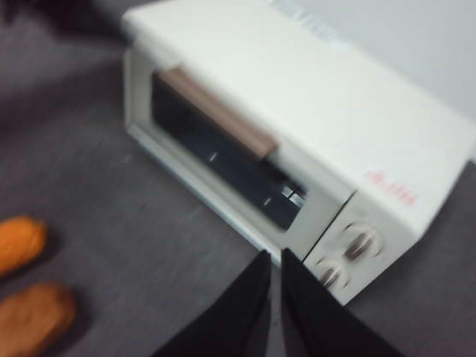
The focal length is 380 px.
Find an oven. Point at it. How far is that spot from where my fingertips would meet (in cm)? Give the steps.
Where the fingertips would meet: at (276, 261), depth ≈ 12.3 cm
Oven: at (318, 84), depth ≈ 40.8 cm
Ahead = object depth − fingertip depth = 40.8 − 12.3 = 28.5 cm
Right of the fingertips ≈ 4.7 cm
Down from the fingertips ≈ -11.9 cm
Total distance = √(ahead² + right² + down²) = √(28.5² + 4.7² + (-11.9)²) = 31.2 cm
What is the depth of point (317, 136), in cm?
35.5
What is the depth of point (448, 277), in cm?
55.1
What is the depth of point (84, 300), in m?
0.399
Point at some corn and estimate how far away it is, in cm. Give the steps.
Pixel: (15, 242)
Edge pixels: (20, 216), (20, 266)
Apparent size = 266 − 216 = 50 px
Actual size ≈ 5.0 cm
Distance = focal length × actual size ÷ apparent size = 380 × 5.0 ÷ 50 = 38.0 cm
